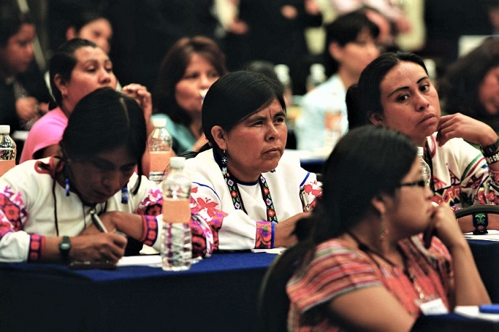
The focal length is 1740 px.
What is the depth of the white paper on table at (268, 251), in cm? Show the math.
Edge pixels: (250, 250), (286, 248)
Actual size: about 11.5 cm
Apparent size = sqrt((286 - 250)^2 + (250 - 248)^2) = 36 px
Depth = focal length * actual size / apparent size = 1740 * 11.5 / 36 = 555.8 cm
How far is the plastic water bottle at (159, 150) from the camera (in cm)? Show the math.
Edge pixels: (158, 118), (159, 183)
Actual size: about 28.6 cm
Apparent size = sqrt((159 - 158)^2 + (183 - 118)^2) = 65 px
Depth = focal length * actual size / apparent size = 1740 * 28.6 / 65 = 765.6 cm
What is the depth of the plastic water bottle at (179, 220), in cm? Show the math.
Edge pixels: (176, 156), (176, 271)
Actual size: about 32.7 cm
Apparent size = 271 - 156 = 115 px
Depth = focal length * actual size / apparent size = 1740 * 32.7 / 115 = 494.8 cm
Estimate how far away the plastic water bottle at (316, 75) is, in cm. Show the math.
Edge pixels: (313, 63), (309, 91)
Actual size: about 28.5 cm
Apparent size = sqrt((313 - 309)^2 + (91 - 63)^2) = 28 px
Depth = focal length * actual size / apparent size = 1740 * 28.5 / 28 = 1771.1 cm
